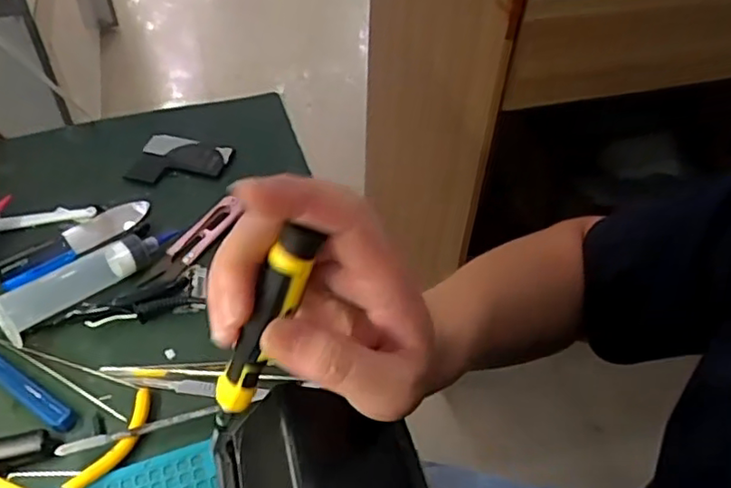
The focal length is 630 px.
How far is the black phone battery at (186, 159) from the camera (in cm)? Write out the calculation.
Opposite edges: (124, 177), (234, 151)
Physical size across the line of sight ≈ 9.5 cm
Size in the image = sqrt((234 - 124)^2 + (177 - 151)^2) = 113 px
Depth = focal length * physical size / size in the image = 630 * 9.5 / 113 = 53.0 cm
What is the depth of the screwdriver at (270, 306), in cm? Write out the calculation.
Opposite edges: (306, 226), (220, 430)
Physical size across the line of sight ≈ 8.9 cm
Size in the image = sqrt((306 - 220)^2 + (430 - 226)^2) = 221 px
Depth = focal length * physical size / size in the image = 630 * 8.9 / 221 = 25.4 cm
